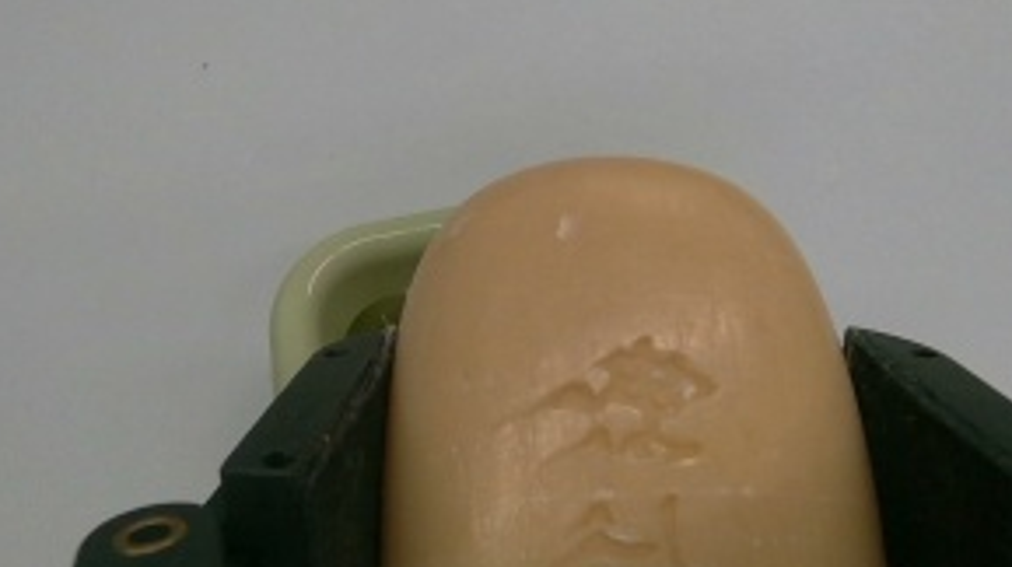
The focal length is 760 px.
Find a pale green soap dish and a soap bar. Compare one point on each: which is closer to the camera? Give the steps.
Pale green soap dish: at (344, 281), depth ≈ 13.6 cm
Soap bar: at (635, 561), depth ≈ 7.0 cm
Compare the depths: 7.0 < 13.6
Closer: soap bar
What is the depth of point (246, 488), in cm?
6.6
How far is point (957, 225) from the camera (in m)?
0.179
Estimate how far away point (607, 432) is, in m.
0.075
